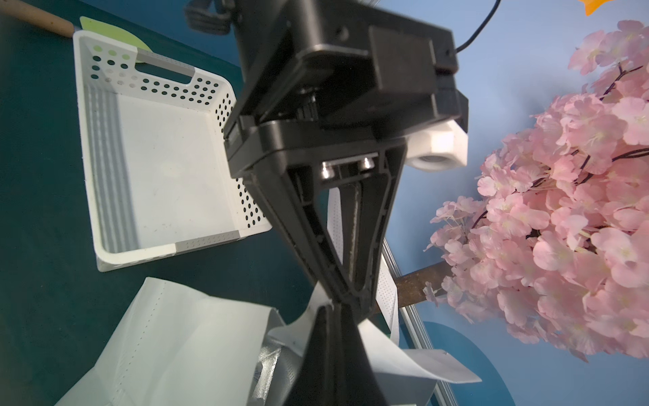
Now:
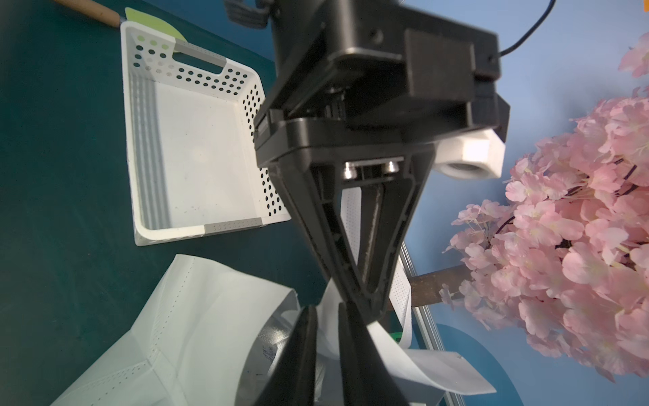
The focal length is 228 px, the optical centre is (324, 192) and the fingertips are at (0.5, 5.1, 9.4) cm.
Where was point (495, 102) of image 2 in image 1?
[455, 93]
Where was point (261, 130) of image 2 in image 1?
[232, 138]
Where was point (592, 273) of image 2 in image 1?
[560, 259]
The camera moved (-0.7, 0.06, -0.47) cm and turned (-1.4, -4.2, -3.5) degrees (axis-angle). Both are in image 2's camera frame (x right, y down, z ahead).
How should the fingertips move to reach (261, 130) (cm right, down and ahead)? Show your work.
In image 1: (232, 138)
Lens distortion: small
Corrected for the turn = (232, 138) rotated by (1.4, 4.2, 3.5) degrees = (254, 129)
Shift in x = 254 − 261 = -7 px, too small to triangulate
Depth by eye ≈ 11.3 cm
Right of the camera ≈ -3.1 cm
Down from the camera ≈ -2.9 cm
Offset = (right, down, depth) − fingertips = (-3.1, -2.9, 11.3) − (0.5, 5.1, 9.4) = (-3.6, -8.0, 1.9) cm
Between the fingers? no
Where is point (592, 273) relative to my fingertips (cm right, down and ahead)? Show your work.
In image 1: (560, 259)
Lens distortion: small
Corrected for the turn = (560, 259) rotated by (1.4, 4.2, 3.5) degrees = (590, 274)
Shift in x = 590 − 592 = -2 px, too small to triangulate
Depth by eye ≈ 20.9 cm
Right of the camera ≈ 24.7 cm
Down from the camera ≈ 7.1 cm
Offset = (right, down, depth) − fingertips = (24.7, 7.1, 20.9) − (0.5, 5.1, 9.4) = (24.2, 2.0, 11.5) cm
Between the fingers? no
